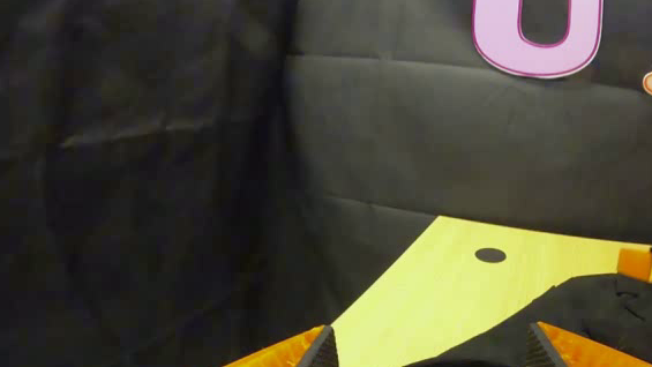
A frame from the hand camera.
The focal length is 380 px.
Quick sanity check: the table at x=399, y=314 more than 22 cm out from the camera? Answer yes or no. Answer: Yes
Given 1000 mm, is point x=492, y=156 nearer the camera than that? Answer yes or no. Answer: Yes
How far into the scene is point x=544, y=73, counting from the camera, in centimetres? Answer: Point x=544, y=73 sits about 56.8 cm away.
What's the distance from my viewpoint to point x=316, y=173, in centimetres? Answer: Close to 87.4 cm.
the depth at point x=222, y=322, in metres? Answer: About 0.717 m.
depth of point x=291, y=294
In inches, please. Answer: Close to 36.6 in.
